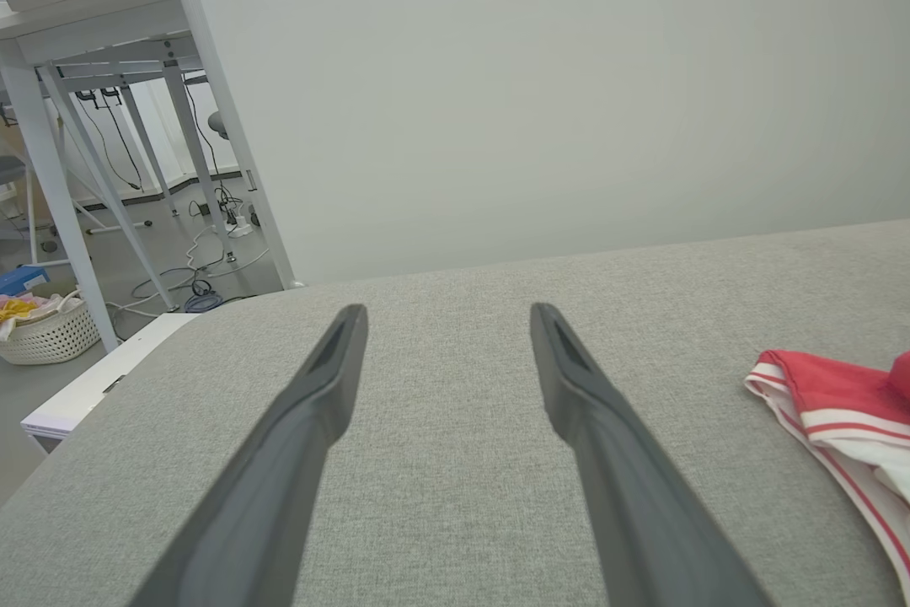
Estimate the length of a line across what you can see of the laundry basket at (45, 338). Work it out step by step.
Actual span ≈ 12.7 cm
Opposite edges: (35, 321), (58, 361)
Span in the image = √((58 − 35)² + (361 − 321)²) = 46 px
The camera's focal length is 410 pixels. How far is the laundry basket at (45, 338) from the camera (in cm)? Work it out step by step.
Depth = focal length × actual span ÷ span in the image = 410 × 12.7 ÷ 46 = 113.2 cm
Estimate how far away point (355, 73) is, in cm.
58.8
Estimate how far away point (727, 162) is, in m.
0.614
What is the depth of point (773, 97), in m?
0.566
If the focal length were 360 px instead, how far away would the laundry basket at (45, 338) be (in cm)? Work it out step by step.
Depth = focal length × actual span ÷ span in the image = 360 × 12.7 ÷ 46 = 99.4 cm
